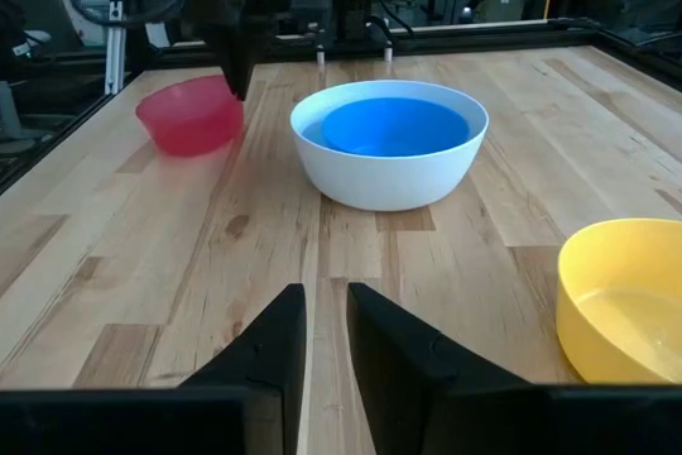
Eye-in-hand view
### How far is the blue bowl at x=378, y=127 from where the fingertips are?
Around 12.8 inches

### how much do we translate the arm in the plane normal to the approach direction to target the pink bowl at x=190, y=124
4.3 inches to the left, then 0.3 inches up

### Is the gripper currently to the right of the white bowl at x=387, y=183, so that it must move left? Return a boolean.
False

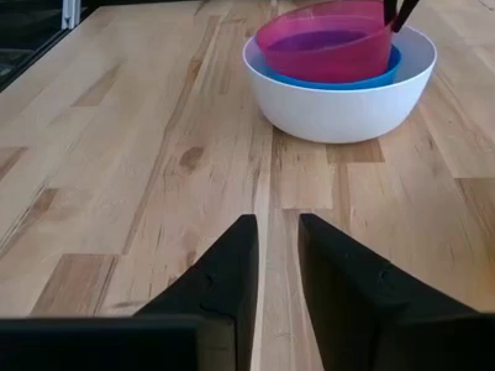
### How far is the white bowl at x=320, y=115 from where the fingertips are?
Around 8.2 inches

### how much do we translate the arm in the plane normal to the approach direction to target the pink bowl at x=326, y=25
2.9 inches to the right, then 1.7 inches up

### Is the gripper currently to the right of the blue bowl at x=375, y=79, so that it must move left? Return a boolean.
False

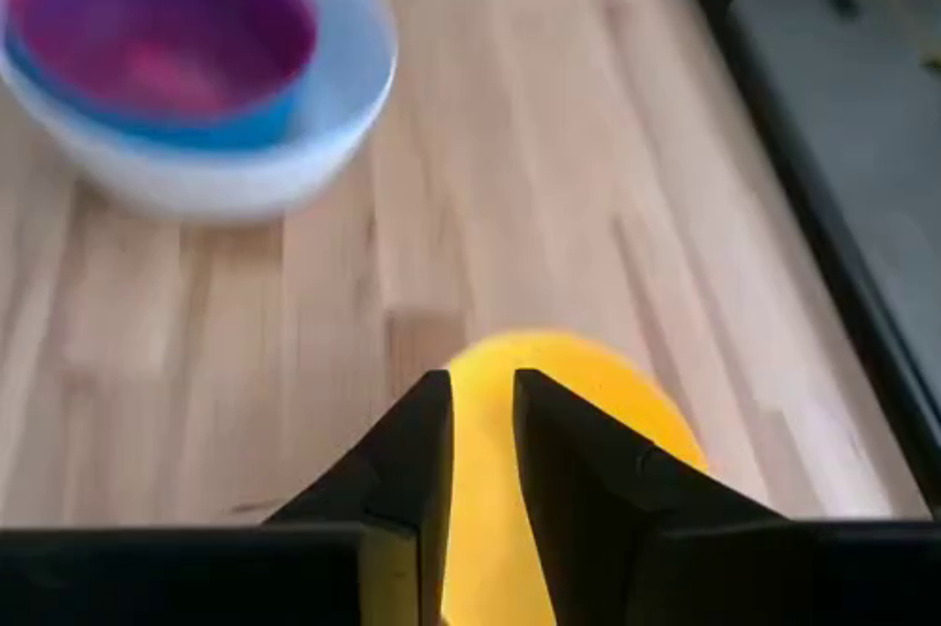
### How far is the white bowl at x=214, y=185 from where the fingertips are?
Around 6.5 inches

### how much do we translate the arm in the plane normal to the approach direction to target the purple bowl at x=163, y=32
5.5 inches to the left, then 2.7 inches up

